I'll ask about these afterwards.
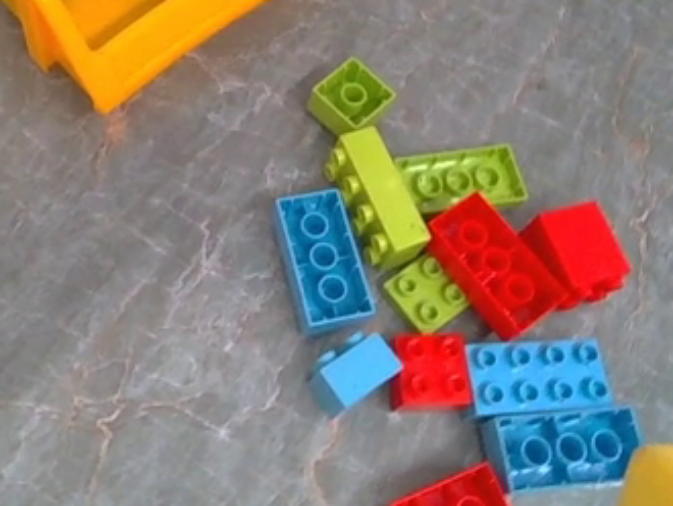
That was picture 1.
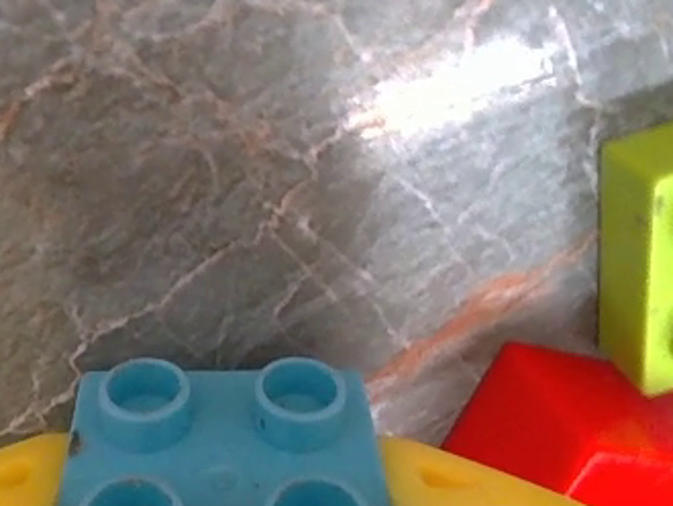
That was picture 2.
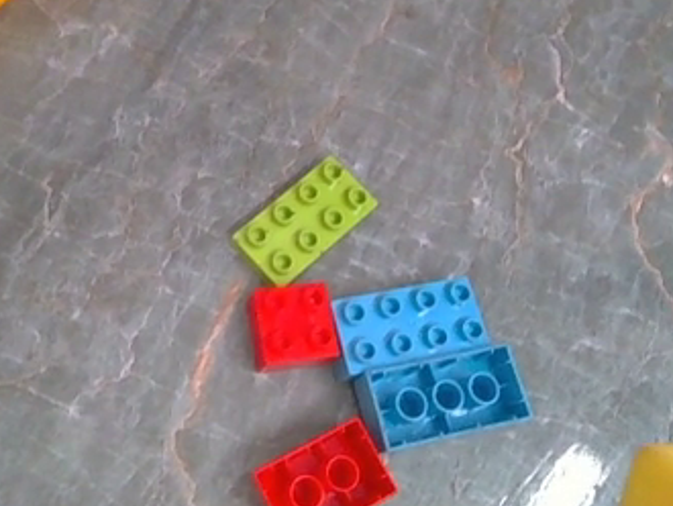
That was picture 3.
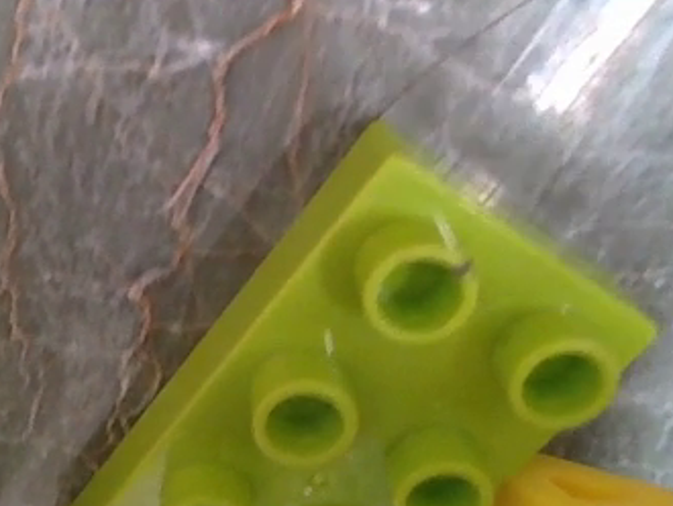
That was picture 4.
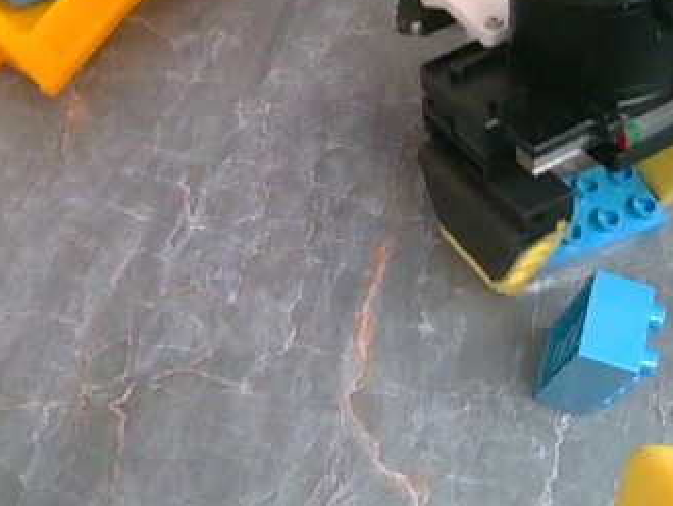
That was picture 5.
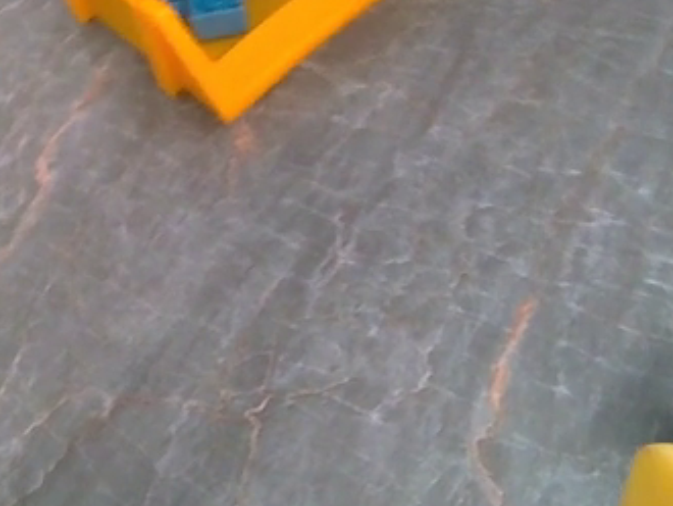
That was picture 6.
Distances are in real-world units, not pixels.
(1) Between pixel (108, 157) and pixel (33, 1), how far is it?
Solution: ~14.9 centimetres.
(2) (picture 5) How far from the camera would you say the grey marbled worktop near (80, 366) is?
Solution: ~33.5 centimetres.
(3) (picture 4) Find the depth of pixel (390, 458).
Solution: ~8.1 centimetres.
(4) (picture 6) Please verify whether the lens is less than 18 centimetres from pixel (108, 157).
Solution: Nope.
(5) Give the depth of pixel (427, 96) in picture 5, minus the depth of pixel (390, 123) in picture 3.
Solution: -10.5 centimetres.
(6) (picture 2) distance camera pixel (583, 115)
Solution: ~9.2 centimetres.
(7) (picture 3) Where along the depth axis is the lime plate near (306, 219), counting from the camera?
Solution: ~36.3 centimetres.
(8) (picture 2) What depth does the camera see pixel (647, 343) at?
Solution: ~10.1 centimetres.
